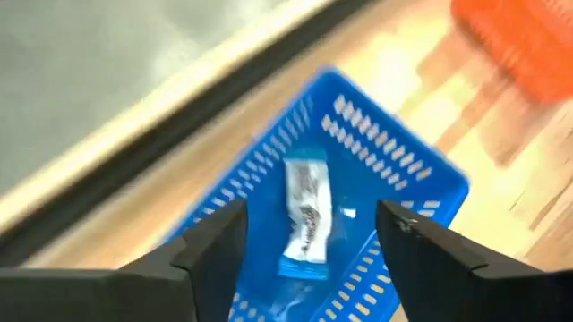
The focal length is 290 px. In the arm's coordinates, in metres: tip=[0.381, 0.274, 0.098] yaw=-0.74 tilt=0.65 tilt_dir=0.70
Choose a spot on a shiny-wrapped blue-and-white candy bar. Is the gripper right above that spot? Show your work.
Shiny-wrapped blue-and-white candy bar: at (307, 217)
Going straight down, the gripper lands at: (288, 231)
Offset right in the picture ≈ 0.012 m
Offset up in the picture ≈ 0.009 m
Picture right, in the arm's axes = (cos(yaw), sin(yaw)) = (cos(-0.74), sin(-0.74)) = (0.738, -0.674)
Picture up, in the arm's axes = (-sin(yaw), cos(yaw)) = (0.674, 0.738)
Move = offset right × picture right + offset up × picture up = 0.012 × (0.738, -0.674) + 0.009 × (0.674, 0.738) = (0.015, -0.001) m
Target = tip + move = (0.381, 0.274) + (0.015, -0.001) = (0.396, 0.273) m
Length of the move = √(0.015² + (-0.001)²) = 0.015 m
Lined up (within 0.02 m)? 0.015 < 0.02, so yes
